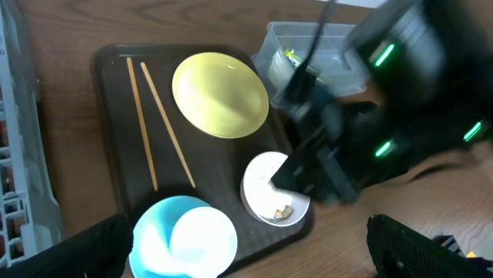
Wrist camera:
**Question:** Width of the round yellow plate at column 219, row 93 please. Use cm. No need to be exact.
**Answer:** ~19 cm

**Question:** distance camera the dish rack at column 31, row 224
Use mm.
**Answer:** ~219 mm

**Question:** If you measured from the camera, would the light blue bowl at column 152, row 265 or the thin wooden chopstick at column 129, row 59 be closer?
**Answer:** the light blue bowl

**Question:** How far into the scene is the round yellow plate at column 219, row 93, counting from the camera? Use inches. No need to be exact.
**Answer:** ~19 in

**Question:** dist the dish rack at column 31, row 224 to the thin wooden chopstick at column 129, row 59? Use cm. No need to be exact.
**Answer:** ~30 cm

